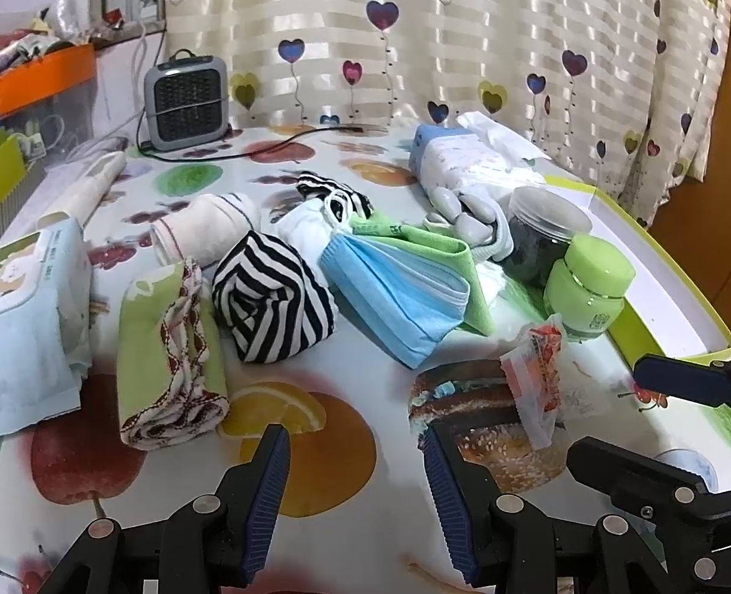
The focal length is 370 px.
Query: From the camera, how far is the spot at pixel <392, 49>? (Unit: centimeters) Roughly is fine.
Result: The estimated depth of the spot at pixel <392, 49> from the camera is 61 centimeters.
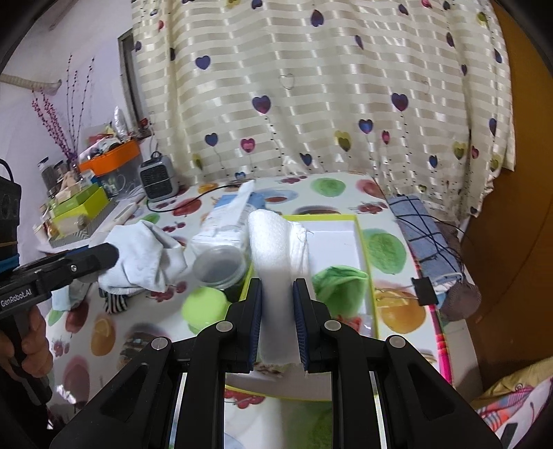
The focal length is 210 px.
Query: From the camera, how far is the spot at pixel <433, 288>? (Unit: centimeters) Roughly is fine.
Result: The estimated depth of the spot at pixel <433, 288> from the camera is 23 centimeters.
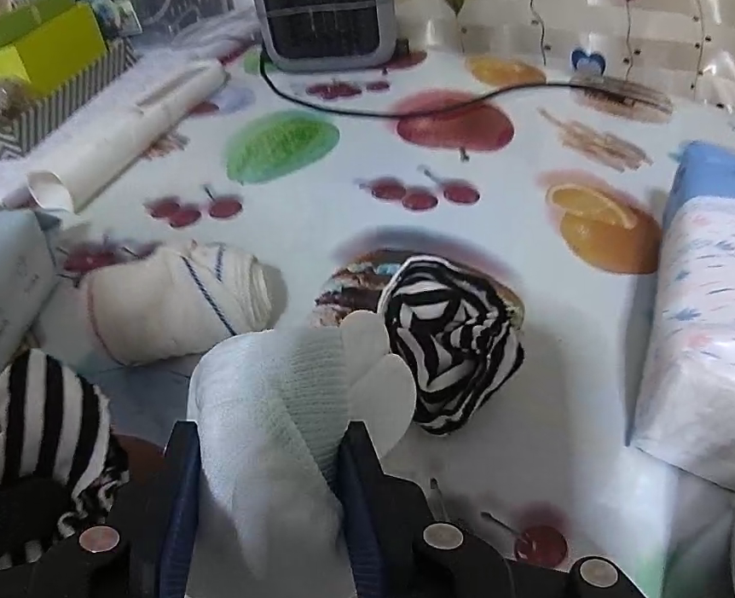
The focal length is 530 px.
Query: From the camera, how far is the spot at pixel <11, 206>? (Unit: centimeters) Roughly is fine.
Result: The estimated depth of the spot at pixel <11, 206> from the camera is 36 centimeters.
